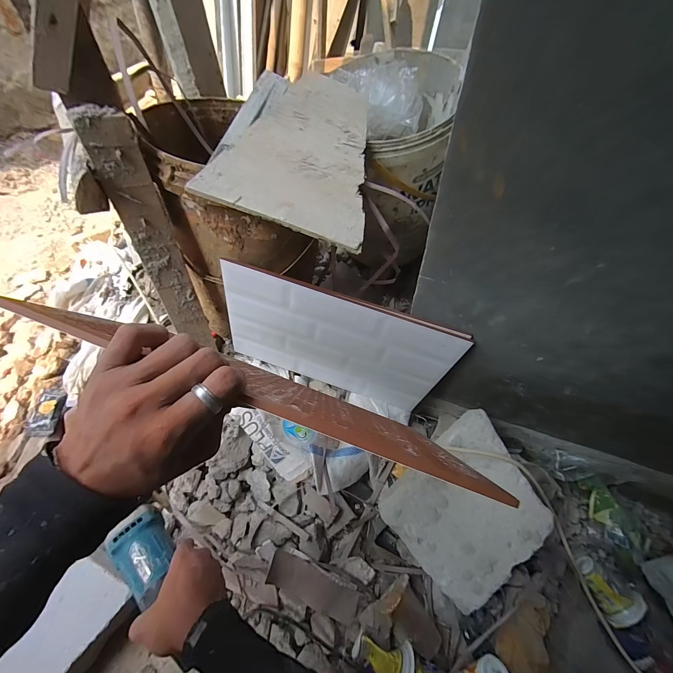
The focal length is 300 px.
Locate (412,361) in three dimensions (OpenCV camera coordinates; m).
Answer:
(0.133, 0.044, 0.521)

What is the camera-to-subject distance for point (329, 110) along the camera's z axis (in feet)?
1.69

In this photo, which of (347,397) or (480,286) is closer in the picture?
(480,286)

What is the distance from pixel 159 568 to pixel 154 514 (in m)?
0.07

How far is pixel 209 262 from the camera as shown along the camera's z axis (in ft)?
1.65

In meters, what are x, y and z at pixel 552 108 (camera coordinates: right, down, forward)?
(0.167, -0.177, 0.231)

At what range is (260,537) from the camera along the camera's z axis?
0.56 meters

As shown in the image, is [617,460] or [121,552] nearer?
[121,552]

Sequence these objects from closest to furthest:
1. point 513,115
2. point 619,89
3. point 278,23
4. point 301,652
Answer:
point 619,89 → point 513,115 → point 301,652 → point 278,23

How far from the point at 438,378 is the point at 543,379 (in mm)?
155

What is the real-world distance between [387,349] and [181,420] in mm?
384

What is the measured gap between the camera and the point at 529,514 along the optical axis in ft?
1.56

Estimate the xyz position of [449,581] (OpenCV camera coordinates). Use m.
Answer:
(0.180, 0.388, 0.473)

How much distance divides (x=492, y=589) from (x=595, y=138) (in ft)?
1.96

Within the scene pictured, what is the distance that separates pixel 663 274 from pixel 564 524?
56.2cm

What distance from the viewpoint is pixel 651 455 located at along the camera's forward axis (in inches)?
20.72

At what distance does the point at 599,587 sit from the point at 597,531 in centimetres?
9.5

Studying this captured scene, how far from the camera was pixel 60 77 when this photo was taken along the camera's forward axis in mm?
316

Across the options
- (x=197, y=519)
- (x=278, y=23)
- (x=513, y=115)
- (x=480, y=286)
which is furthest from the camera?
(x=278, y=23)

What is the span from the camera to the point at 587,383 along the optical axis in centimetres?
43.0

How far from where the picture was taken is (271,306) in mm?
501

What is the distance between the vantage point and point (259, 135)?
41.6cm
